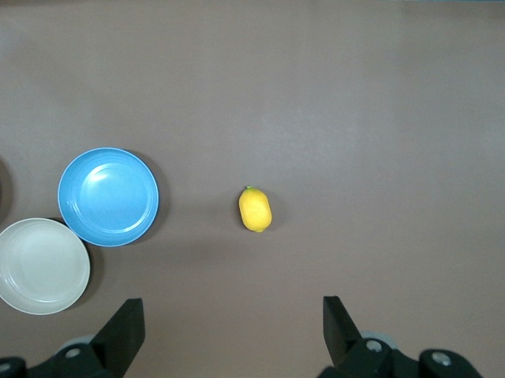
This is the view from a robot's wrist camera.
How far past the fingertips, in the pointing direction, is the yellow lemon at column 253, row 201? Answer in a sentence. The along-axis distance from the fingertips to the yellow lemon at column 253, row 201 works out to 415 mm.
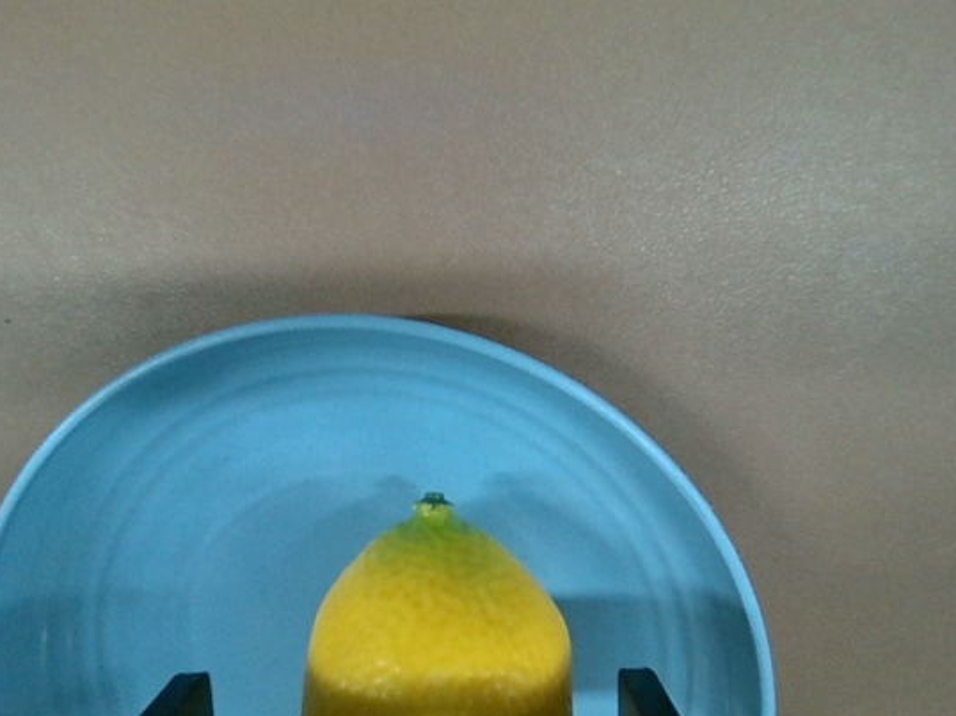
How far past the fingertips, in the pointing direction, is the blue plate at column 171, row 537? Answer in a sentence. The along-axis distance from the fingertips to the blue plate at column 171, row 537 works out to 23 mm.
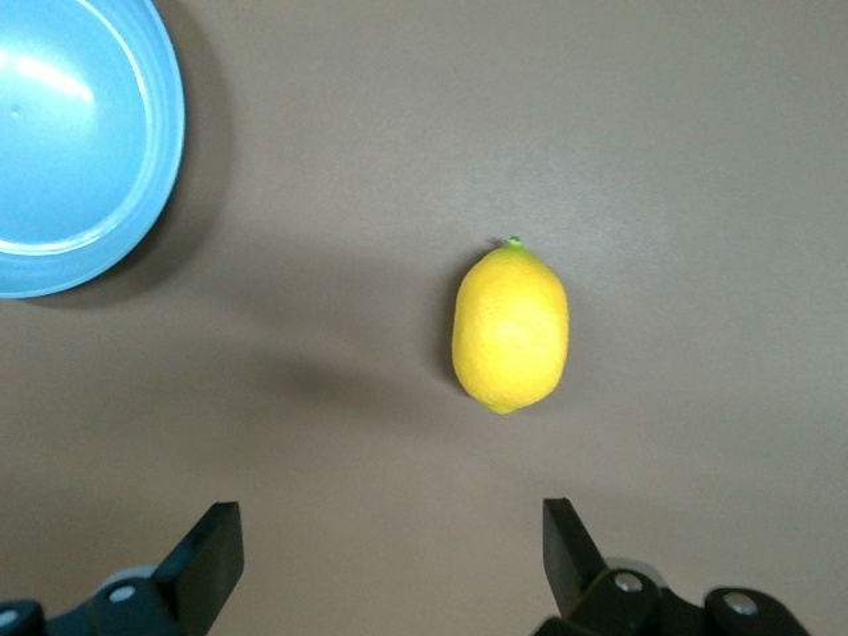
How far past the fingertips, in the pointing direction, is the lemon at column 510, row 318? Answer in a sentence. The along-axis distance from the fingertips to the lemon at column 510, row 318 works out to 88 mm.
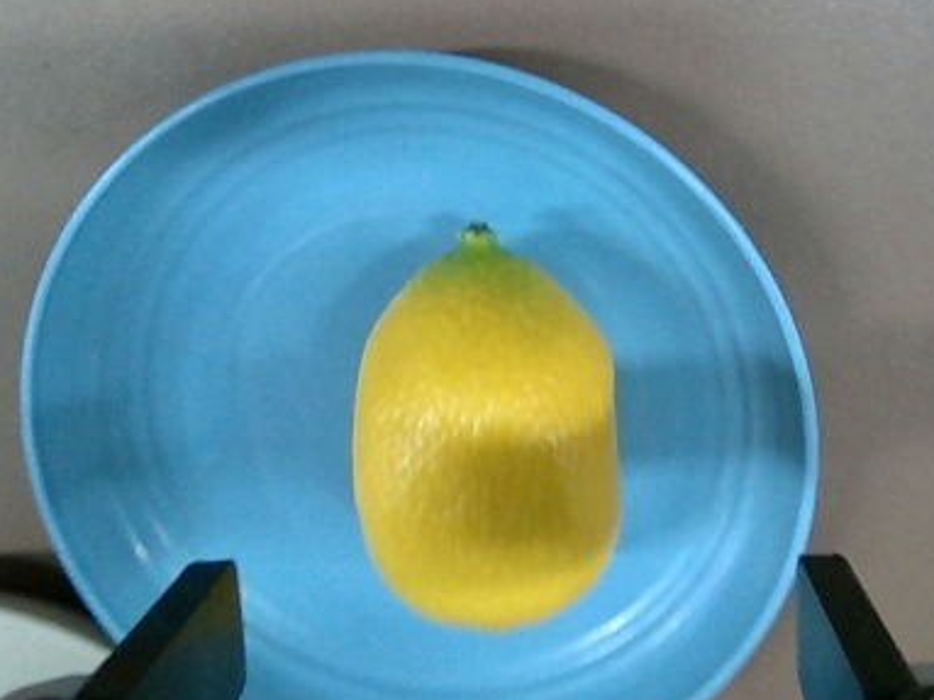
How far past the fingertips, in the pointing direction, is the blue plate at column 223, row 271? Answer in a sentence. The along-axis distance from the fingertips to the blue plate at column 223, row 271 works out to 87 mm.
